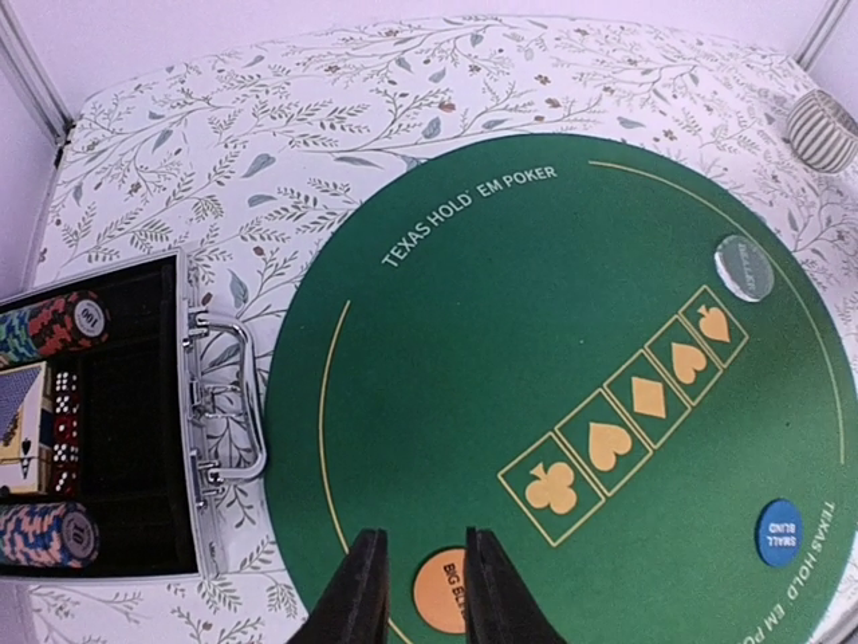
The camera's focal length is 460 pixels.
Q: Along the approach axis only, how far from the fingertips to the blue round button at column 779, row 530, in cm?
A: ~8.2 centimetres
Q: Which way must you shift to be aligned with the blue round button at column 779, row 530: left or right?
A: right
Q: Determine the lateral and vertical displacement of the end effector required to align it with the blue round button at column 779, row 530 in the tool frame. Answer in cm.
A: 24.9 centimetres right, then 14.7 centimetres down
